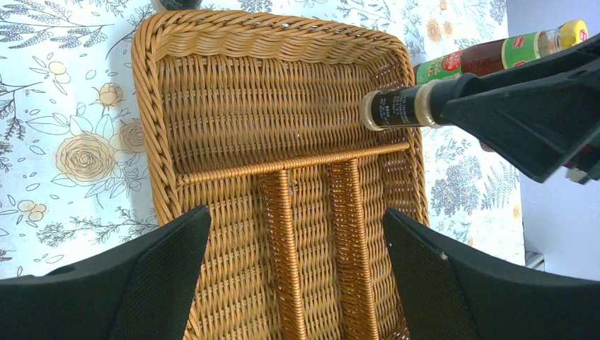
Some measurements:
- Does the spot at <410, 252> lie beyond 0.08 meters of the camera?
A: No
B: Yes
- B: Yes
- Does the spot at <404, 205> lie beyond 0.9 meters of the camera?
A: No
B: Yes
- A: No
- Does the spot at <229, 243> lie beyond 0.2 meters of the camera?
A: No
B: Yes
- B: Yes
- Does the spot at <90, 79> lie beyond 0.2 meters of the camera?
A: No
B: Yes
- B: Yes
- Does the spot at <71, 239> lie beyond 0.4 meters of the camera?
A: No
B: Yes
- A: No
- Does the spot at <119, 175> lie beyond 0.43 meters of the camera?
A: No
B: Yes
- A: No
- The spot at <215, 157> — depth?
A: 0.292 meters
B: 0.576 meters
- A: 0.292 meters
